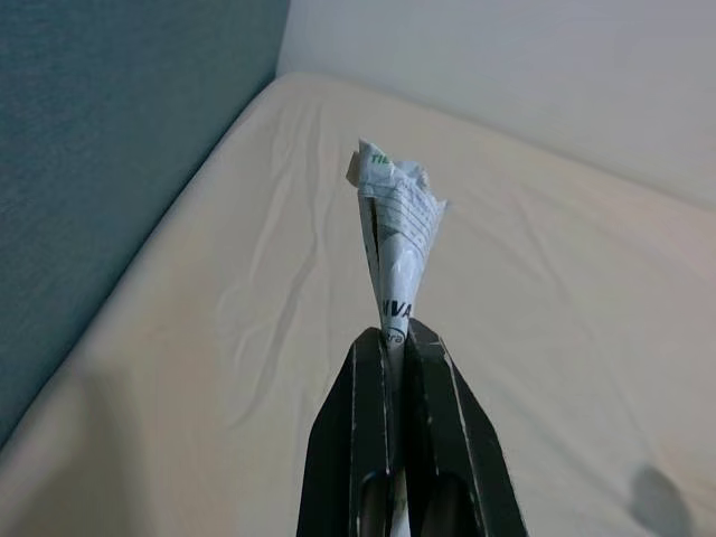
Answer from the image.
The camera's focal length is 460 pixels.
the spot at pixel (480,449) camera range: 7.0 centimetres
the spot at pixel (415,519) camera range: 7.2 centimetres
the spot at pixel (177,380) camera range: 26.9 centimetres
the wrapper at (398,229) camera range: 11.1 centimetres
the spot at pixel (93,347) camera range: 27.0 centimetres
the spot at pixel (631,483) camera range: 30.6 centimetres
